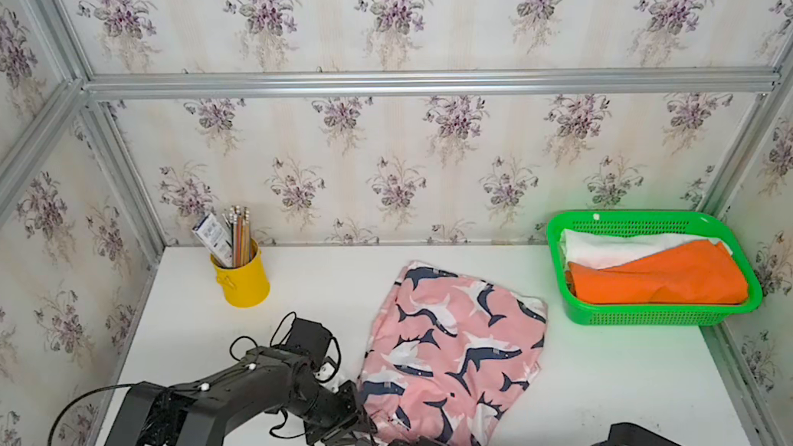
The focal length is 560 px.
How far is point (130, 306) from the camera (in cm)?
116.0
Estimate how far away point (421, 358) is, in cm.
102.4
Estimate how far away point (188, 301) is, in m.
1.13
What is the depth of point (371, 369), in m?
0.98
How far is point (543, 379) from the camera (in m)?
1.02
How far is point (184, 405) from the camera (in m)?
0.53
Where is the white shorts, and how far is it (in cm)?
(583, 252), 111.9 cm
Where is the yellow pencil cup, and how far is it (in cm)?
(247, 286), 106.2 cm
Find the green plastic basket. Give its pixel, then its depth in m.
(584, 313), 1.028 m
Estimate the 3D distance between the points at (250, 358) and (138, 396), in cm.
18.2
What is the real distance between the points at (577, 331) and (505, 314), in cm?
14.3
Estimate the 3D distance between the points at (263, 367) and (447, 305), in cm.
50.8
